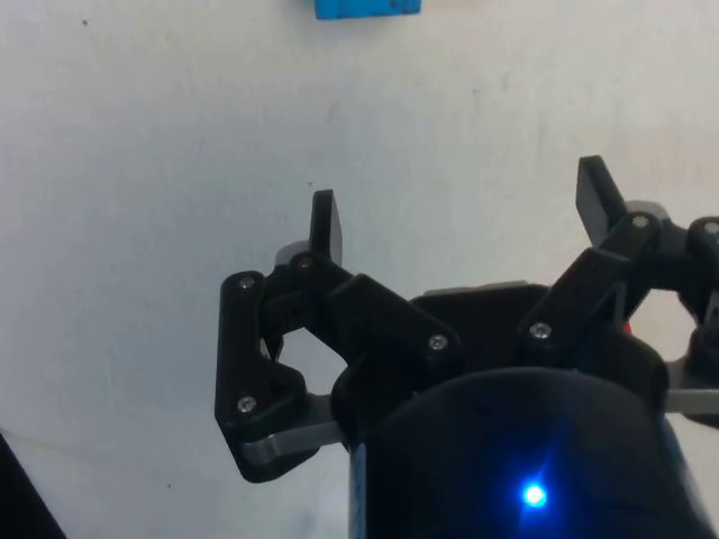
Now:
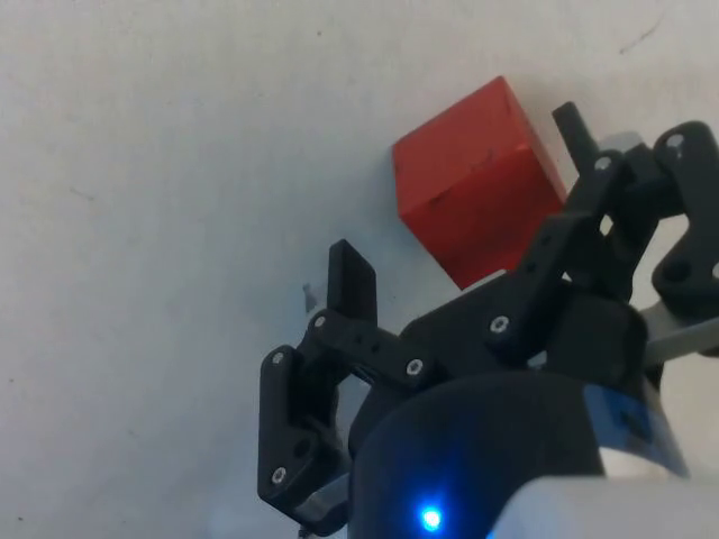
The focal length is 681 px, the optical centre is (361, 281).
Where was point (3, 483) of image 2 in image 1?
[177, 457]
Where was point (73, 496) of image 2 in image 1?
[220, 474]
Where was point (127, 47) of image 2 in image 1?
[418, 219]
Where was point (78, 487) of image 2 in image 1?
[227, 468]
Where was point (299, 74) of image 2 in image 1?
[500, 248]
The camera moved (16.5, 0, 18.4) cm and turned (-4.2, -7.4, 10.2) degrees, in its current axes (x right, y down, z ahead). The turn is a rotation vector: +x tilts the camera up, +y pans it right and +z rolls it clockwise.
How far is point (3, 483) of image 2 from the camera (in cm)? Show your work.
In image 1: (177, 457)
Lens distortion: small
Corrected for the turn = (177, 457) rotated by (4.2, 7.4, -10.2) degrees = (299, 422)
Disparity in x = 299 - 3 = 296 px
Pixels from centre = 299 - 361 = -62 px
Depth = (focal length * move right - pixels from centre * move ahead) / disparity = (681 * 16.5 - (-62) * 18.4) / 296 = (11236.5 - (-1140.8)) / 296 = 12377.3 / 296 = 41.8 cm
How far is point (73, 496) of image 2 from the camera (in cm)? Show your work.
In image 1: (220, 474)
Lens distortion: small
Corrected for the turn = (220, 474) rotated by (4.2, 7.4, -10.2) degrees = (342, 432)
Disparity in x = 342 - 73 = 269 px
Pixels from centre = 342 - 361 = -19 px
Depth = (focal length * move right - pixels from centre * move ahead) / disparity = (681 * 16.5 - (-19) * 18.4) / 269 = (11236.5 - (-349.6)) / 269 = 11586.1 / 269 = 43.1 cm
